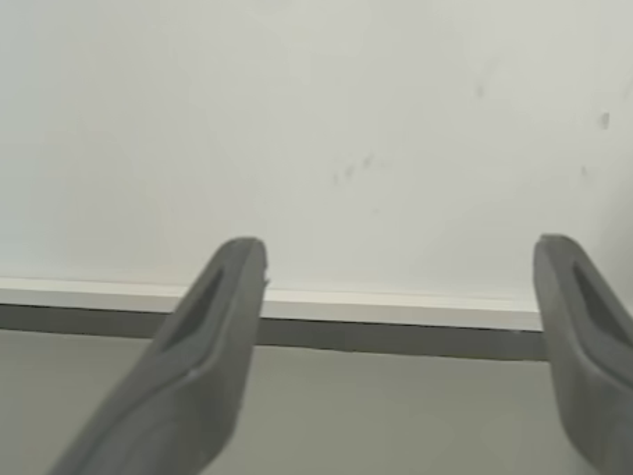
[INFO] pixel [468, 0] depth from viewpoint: 44.1 cm
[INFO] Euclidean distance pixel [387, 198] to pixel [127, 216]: 23.7 cm
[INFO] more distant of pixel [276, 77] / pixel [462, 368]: pixel [462, 368]
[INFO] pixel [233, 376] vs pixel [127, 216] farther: pixel [127, 216]
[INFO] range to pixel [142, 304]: 67.6 cm
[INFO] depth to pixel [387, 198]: 54.5 cm
